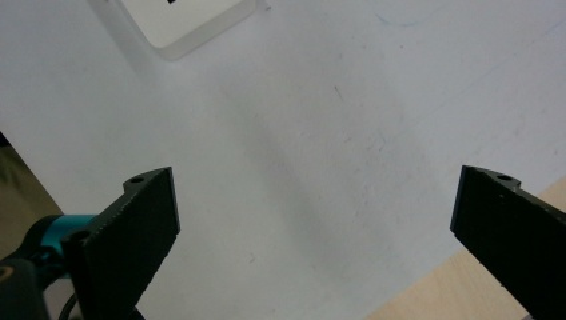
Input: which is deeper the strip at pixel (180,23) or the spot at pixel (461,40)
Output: The spot at pixel (461,40).
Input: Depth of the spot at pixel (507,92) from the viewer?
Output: 26.0 centimeters.
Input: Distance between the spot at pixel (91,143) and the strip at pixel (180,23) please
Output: 11.7 centimeters.
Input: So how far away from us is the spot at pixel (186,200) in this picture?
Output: 23.5 centimeters.
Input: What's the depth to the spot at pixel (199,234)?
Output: 23.8 centimeters.
